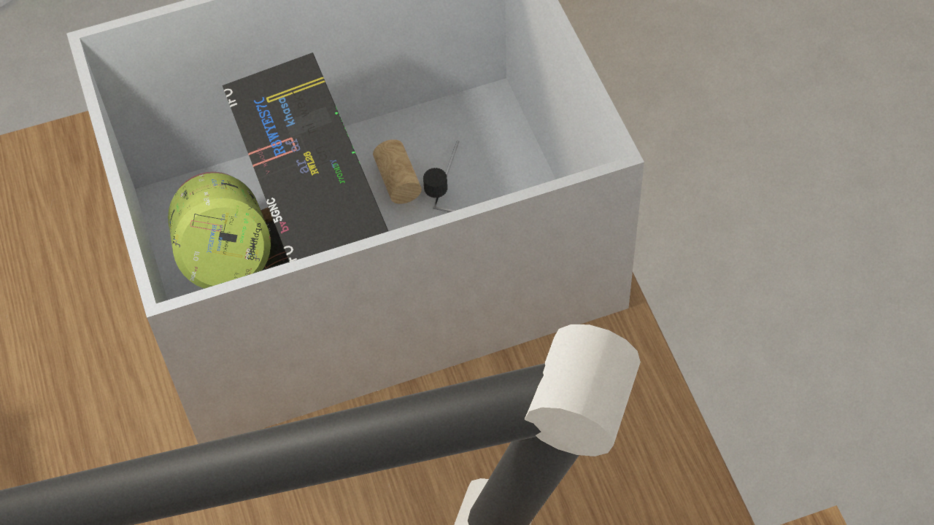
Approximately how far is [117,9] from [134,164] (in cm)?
116.7

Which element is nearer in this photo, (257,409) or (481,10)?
(257,409)

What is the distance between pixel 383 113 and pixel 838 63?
1141 millimetres

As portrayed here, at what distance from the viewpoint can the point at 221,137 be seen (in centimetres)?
144.6

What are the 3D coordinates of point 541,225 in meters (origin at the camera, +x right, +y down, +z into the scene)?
(0.059, -0.029, 1.213)

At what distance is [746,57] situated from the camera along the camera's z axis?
242.1cm

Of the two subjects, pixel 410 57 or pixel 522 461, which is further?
pixel 410 57

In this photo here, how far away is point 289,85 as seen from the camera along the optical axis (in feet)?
4.18

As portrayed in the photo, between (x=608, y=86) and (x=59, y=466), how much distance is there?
131.4cm

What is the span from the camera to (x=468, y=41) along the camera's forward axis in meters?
1.46

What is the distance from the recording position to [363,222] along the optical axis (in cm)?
120.8

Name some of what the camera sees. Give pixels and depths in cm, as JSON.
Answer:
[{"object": "cylinder", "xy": [397, 171], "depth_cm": 142.6}, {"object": "box", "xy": [303, 158], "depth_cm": 124.0}]

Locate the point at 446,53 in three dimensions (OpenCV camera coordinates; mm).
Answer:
(-20, -201, 1461)

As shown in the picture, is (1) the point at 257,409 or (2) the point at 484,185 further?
(2) the point at 484,185

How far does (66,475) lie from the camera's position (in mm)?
1017

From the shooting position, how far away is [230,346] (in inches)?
47.18

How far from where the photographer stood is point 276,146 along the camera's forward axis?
1.25 metres

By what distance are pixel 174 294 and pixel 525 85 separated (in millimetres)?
385
